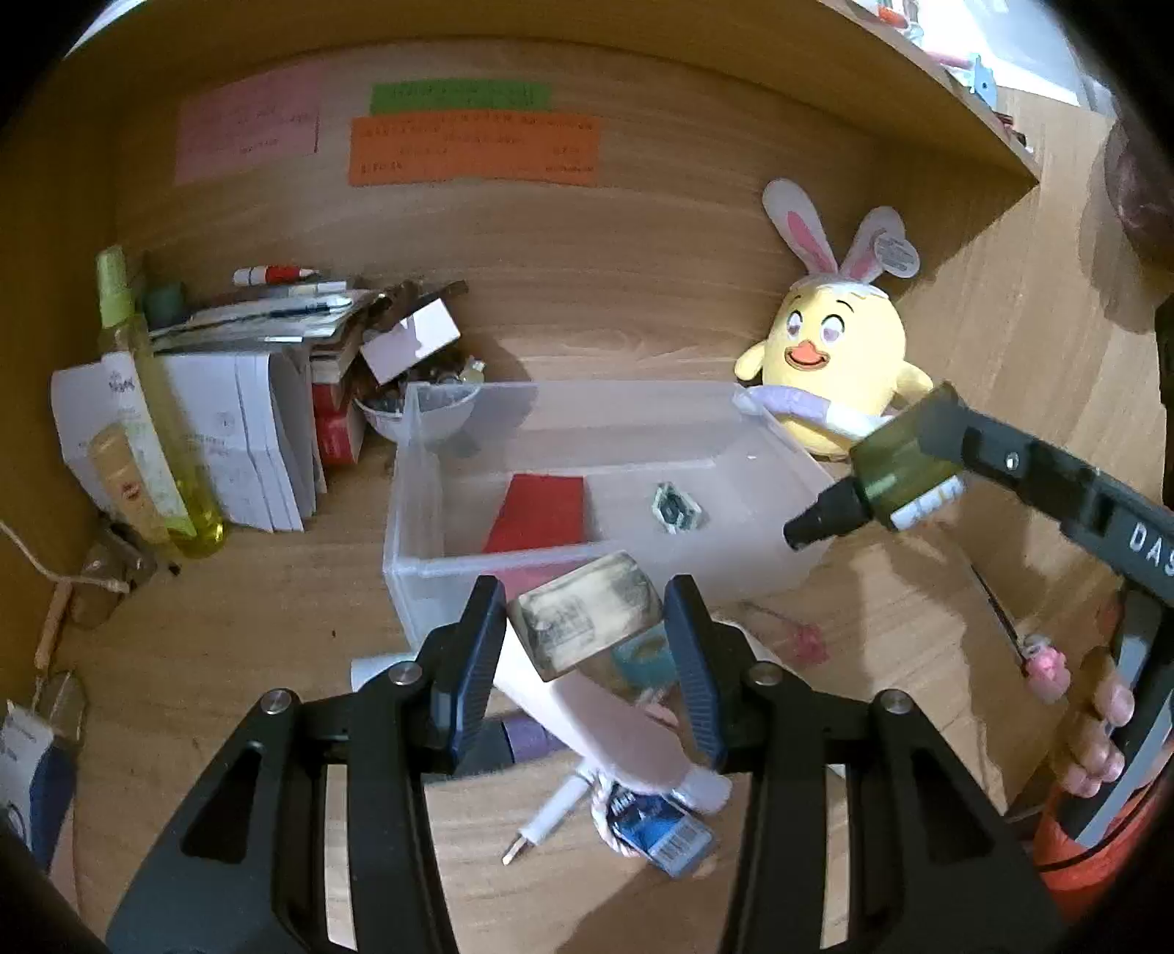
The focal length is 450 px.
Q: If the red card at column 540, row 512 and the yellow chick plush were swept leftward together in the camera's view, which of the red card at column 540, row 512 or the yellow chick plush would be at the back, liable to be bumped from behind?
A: the yellow chick plush
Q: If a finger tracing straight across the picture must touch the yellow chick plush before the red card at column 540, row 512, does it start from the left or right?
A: right
